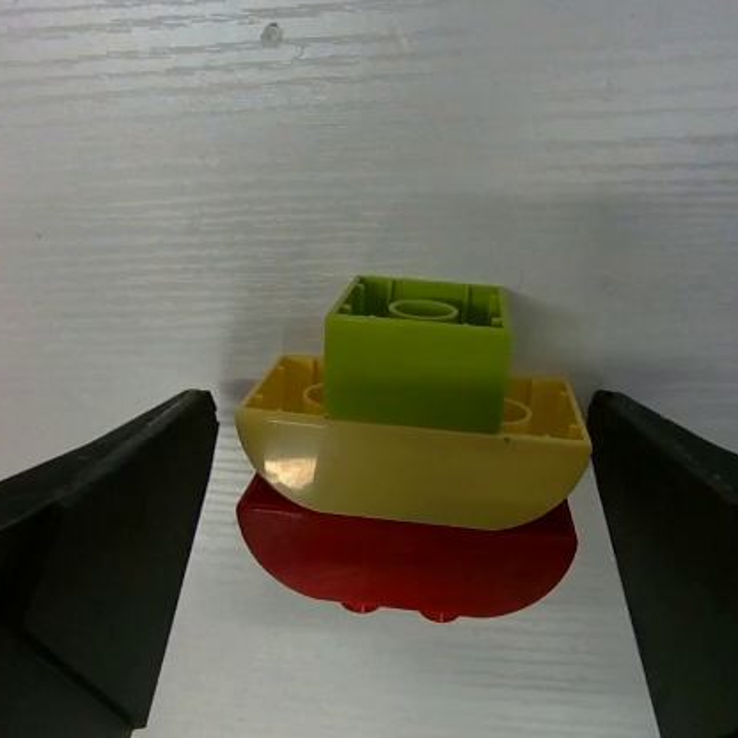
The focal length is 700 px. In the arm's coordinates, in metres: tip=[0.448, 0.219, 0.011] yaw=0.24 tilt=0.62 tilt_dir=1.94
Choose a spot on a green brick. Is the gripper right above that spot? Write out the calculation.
Green brick: pixel (417, 348)
Going straight down, the gripper lands at: (398, 407)
Error right in the image ≈ 0.007 m
Error up in the image ≈ 0.023 m
Image right, in the arm's axes = (cos(yaw), sin(yaw)) = (cos(0.24), sin(0.24)) = (0.971, 0.238)
Image up, in the arm's axes = (-sin(yaw), cos(yaw)) = (-0.238, 0.971)
Move = error right × image right + error up × image up = 0.007 × (0.971, 0.238) + 0.023 × (-0.238, 0.971) = (0.001, 0.024) m
Target = tip + move = (0.448, 0.219) + (0.001, 0.024) = (0.449, 0.243) m
Distance to move = √(0.001² + 0.024²) = 0.024 m
Lined up (within 0.02 m)? 0.024 ≥ 0.02, so no
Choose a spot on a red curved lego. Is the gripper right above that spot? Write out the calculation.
Red curved lego: pixel (366, 565)
Going straight down, the gripper lands at: (398, 407)
Error right in the image ≈ -0.002 m
Error up in the image ≈ -0.018 m
Image right, in the arm's axes = (cos(yaw), sin(yaw)) = (cos(0.24), sin(0.24)) = (0.971, 0.238)
Image up, in the arm's axes = (-sin(yaw), cos(yaw)) = (-0.238, 0.971)
Move = error right × image right + error up × image up = -0.002 × (0.971, 0.238) + (-0.018) × (-0.238, 0.971) = (0.002, -0.018) m
Target = tip + move = (0.448, 0.219) + (0.002, -0.018) = (0.450, 0.201) m
Distance to move = √(0.002² + (-0.018)²) = 0.018 m
Lined up (within 0.02 m)? 0.018 < 0.02, so yes
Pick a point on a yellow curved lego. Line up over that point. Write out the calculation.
Yellow curved lego: pixel (488, 481)
Going straight down, the gripper lands at: (398, 407)
Error right in the image ≈ 0.019 m
Error up in the image ≈ 0.001 m
Image right, in the arm's axes = (cos(yaw), sin(yaw)) = (cos(0.24), sin(0.24)) = (0.971, 0.238)
Image up, in the arm's axes = (-sin(yaw), cos(yaw)) = (-0.238, 0.971)
Move = error right × image right + error up × image up = 0.019 × (0.971, 0.238) + 0.001 × (-0.238, 0.971) = (0.018, 0.005) m
Target = tip + move = (0.448, 0.219) + (0.018, 0.005) = (0.466, 0.224) m
Distance to move = √(0.018² + 0.005²) = 0.019 m
Lined up already (within 0.02 m)? 0.019 < 0.02, so yes
